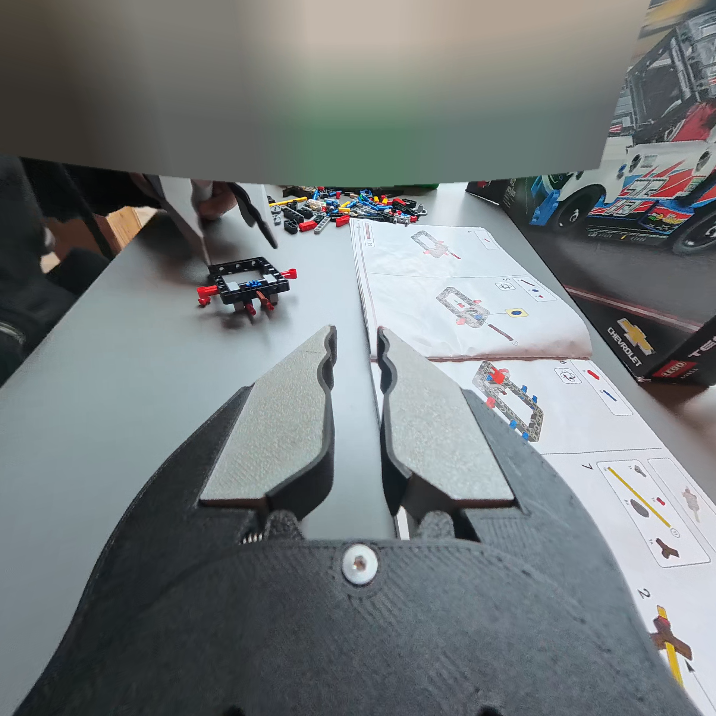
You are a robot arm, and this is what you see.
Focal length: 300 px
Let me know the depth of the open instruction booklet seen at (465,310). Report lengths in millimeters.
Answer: The distance between the camera and the open instruction booklet seen at (465,310) comes out to 287 mm.
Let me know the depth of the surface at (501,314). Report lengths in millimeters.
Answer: The distance between the camera and the surface at (501,314) comes out to 278 mm.
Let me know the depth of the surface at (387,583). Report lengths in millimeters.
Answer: The distance between the camera and the surface at (387,583) comes out to 48 mm.
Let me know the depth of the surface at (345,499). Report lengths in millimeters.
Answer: The distance between the camera and the surface at (345,499) comes out to 168 mm.
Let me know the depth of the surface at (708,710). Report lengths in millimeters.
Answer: The distance between the camera and the surface at (708,710) comes out to 121 mm.
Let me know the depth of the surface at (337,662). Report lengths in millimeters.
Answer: The distance between the camera and the surface at (337,662) comes out to 40 mm.
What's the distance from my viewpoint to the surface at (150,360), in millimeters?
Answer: Along the camera's viewing axis, the surface at (150,360) is 223 mm out.
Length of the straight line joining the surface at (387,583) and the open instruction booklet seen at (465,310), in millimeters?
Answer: A string stretched from the surface at (387,583) to the open instruction booklet seen at (465,310) would measure 271 mm.
